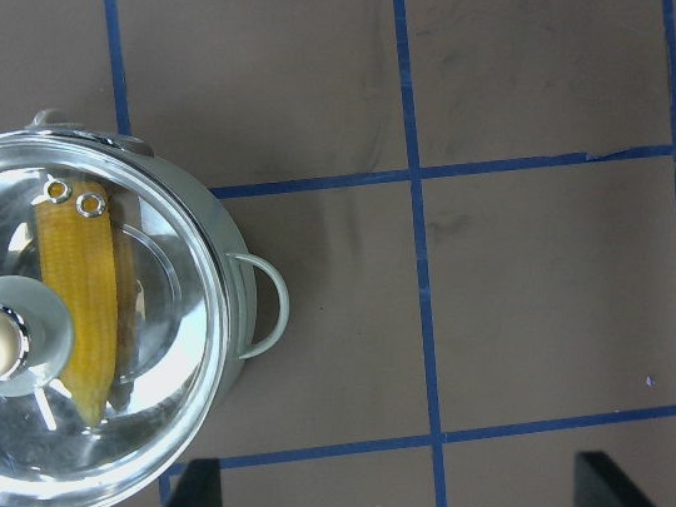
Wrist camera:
What is the projected distance from the fingertips to the pot seen at x=100, y=274 along the approach direction?
25.4 centimetres

Give the lateral move that would center the gripper on the pot seen at x=100, y=274.
19.0 centimetres left

How far is the corn seen at x=75, y=243 from my fingertips?
32.2 centimetres

How much do I need to move up or down, in my own frame, to center the gripper on the pot seen at x=100, y=274?
1.9 centimetres up

